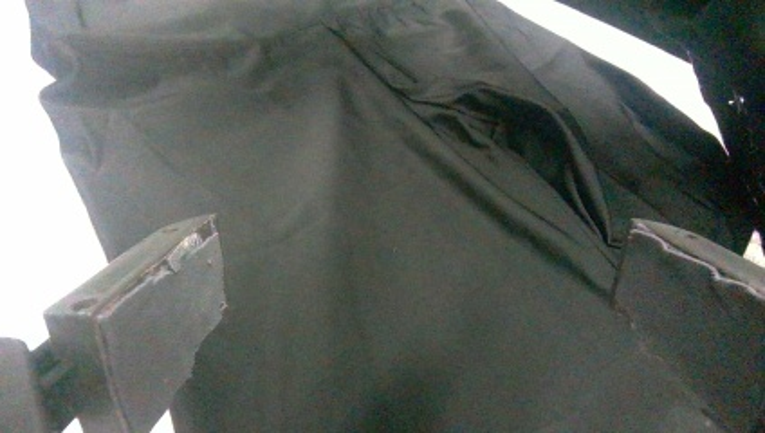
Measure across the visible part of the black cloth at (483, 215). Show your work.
Real size ≈ 34.3 cm
Endpoints: (91, 215), (742, 215)
Size in pixels = 742 - 91 = 651 px
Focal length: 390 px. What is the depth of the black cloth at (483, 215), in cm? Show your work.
Depth = focal length * real size / size in pixels = 390 * 34.3 / 651 = 20.5 cm
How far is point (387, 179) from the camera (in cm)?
20.4
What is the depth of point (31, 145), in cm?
18.2
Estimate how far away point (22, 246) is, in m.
0.152
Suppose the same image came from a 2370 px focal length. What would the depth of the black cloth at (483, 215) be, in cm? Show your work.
Depth = focal length * real size / size in pixels = 2370 * 34.3 / 651 = 124.9 cm
